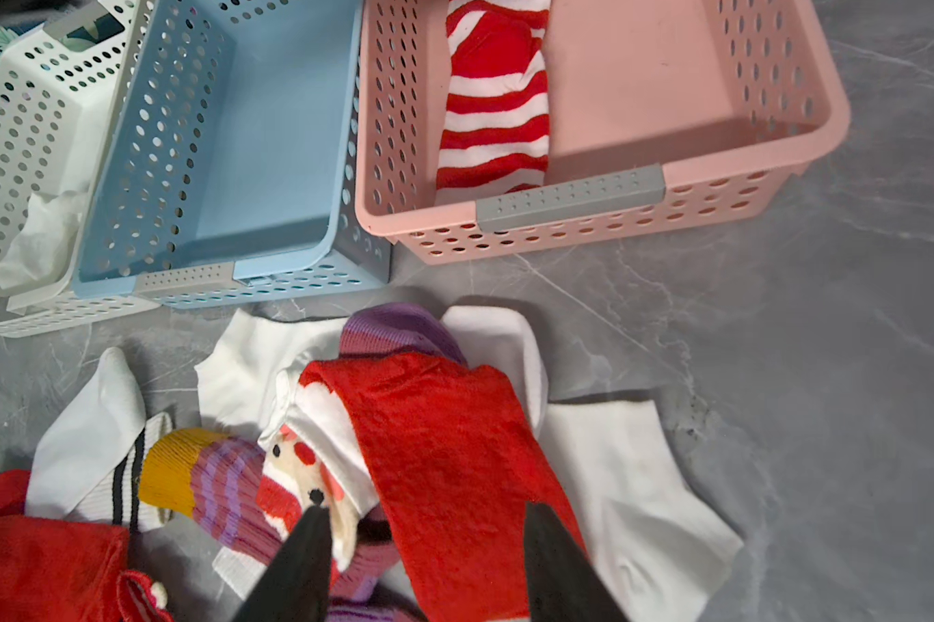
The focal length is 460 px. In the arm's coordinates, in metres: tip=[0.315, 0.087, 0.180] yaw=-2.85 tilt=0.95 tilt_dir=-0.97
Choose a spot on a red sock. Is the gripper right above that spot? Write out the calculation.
Red sock: at (446, 437)
Where the gripper would land: (544, 509)
Offset right in the picture ≈ -0.038 m
Offset up in the picture ≈ 0.031 m
Picture right, in the arm's axes = (cos(yaw), sin(yaw)) = (cos(-2.85), sin(-2.85)) = (-0.958, -0.287)
Picture up, in the arm's axes = (-sin(yaw), cos(yaw)) = (0.287, -0.958)
Move = offset right * picture right + offset up * picture up = -0.038 * (-0.958, -0.287) + 0.031 * (0.287, -0.958) = (0.045, -0.019) m
New position = tip + move = (0.315, 0.087) + (0.045, -0.019) = (0.360, 0.068) m
Distance to move = sqrt(0.045^2 + (-0.019)^2) = 0.049 m
Lined up (within 0.02 m)? 0.049 >= 0.02, so no
